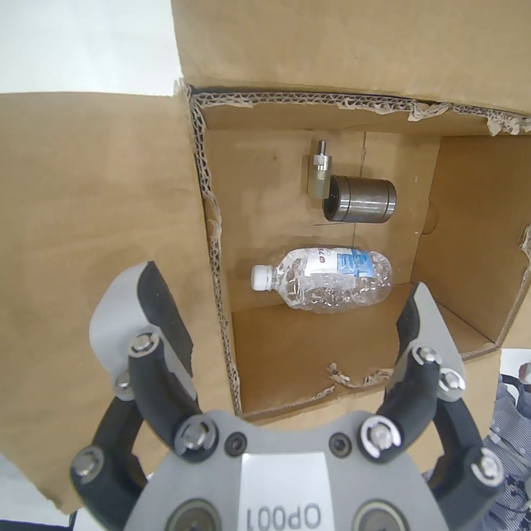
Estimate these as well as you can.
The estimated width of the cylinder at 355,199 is 4.9 cm.
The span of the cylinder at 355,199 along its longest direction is 7.7 cm.
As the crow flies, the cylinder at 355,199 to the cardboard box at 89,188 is 23.1 cm.
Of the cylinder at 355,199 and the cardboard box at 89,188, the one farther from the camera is the cylinder.
